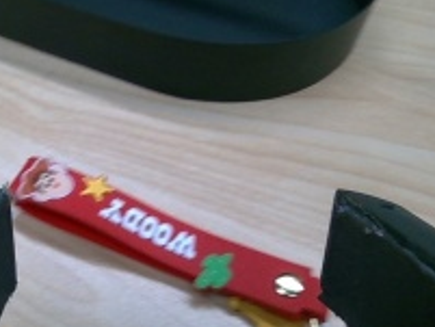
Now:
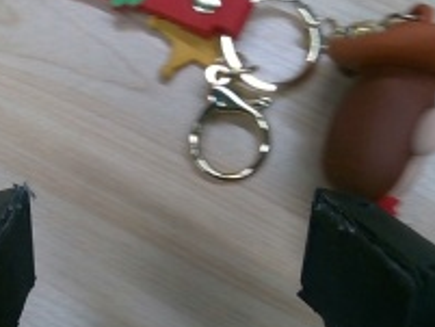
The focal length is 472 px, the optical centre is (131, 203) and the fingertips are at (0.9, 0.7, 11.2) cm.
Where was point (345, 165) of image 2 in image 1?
out of view
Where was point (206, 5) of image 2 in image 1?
[289, 290]
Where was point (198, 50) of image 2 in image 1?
out of view
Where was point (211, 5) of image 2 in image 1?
[293, 290]
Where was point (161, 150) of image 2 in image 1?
out of view
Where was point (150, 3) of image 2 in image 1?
[234, 286]
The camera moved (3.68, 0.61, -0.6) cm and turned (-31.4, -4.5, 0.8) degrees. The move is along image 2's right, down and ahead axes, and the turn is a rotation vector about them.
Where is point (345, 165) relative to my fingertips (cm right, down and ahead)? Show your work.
In image 1: out of view, so can't triangulate
Depth ≈ 11.9 cm
Right of the camera = (x - centre x) * depth / focal length = (345 - 131) * 11.9 / 472 = 5.4 cm
Down from the camera = (y - centre y) * depth / focal length = (165 - 203) * 11.9 / 472 = -1.0 cm
From the fingertips = (right, down, depth) - fingertips = (5.4, -1.0, 11.9) - (0.9, 0.7, 11.2) = (4.5, -1.7, 0.7) cm
If I closed now, would that point be between the fingertips? maybe
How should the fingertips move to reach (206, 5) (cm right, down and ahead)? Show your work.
In image 1: (289, 290)
Lens distortion: small
Corrected for the turn = (289, 290) rotated by (31.4, 4.5, -0.8) degrees = (342, 18)
Parallax in x = 342 - 206 = 136 px
Pixels from centre = 342 - 131 = 211 px
Depth = (focal length * move right - pixels from centre * move ahead) / parallax = (472 * 3.68 - 211 * (-0.6)) / 136 = (1736.96 - (-126.6)) / 136 = 1863.56 / 136 = 13.7 cm
Right of the camera = (x - centre x) * depth / focal length = (206 - 131) * 13.7 / 472 = 2.2 cm
Down from the camera = (y - centre y) * depth / focal length = (5 - 203) * 13.7 / 472 = -5.7 cm
From the fingertips = (right, down, depth) - fingertips = (2.2, -5.7, 13.7) - (0.9, 0.7, 11.2) = (1.3, -6.4, 2.5) cm
If I closed now, would that point be between the fingertips? no
